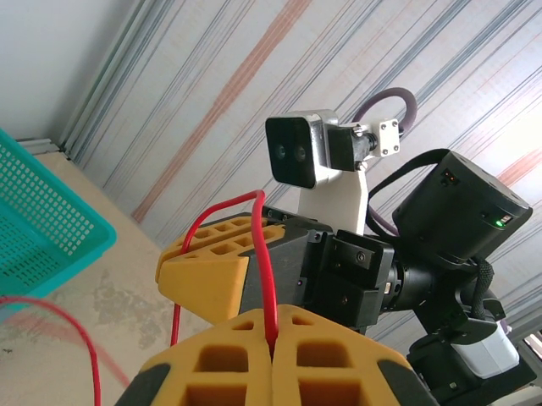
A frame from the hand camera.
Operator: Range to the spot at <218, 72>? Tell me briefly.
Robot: It's roughly 71.1cm from the lens.
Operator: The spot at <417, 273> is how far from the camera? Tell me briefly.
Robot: The depth is 23.1cm.
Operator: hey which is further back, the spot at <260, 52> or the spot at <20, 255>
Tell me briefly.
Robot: The spot at <260, 52> is more distant.
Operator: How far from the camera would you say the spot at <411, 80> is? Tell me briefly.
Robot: It's roughly 62.7cm from the lens.
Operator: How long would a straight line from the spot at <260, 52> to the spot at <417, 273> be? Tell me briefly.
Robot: My estimate is 58.6cm.
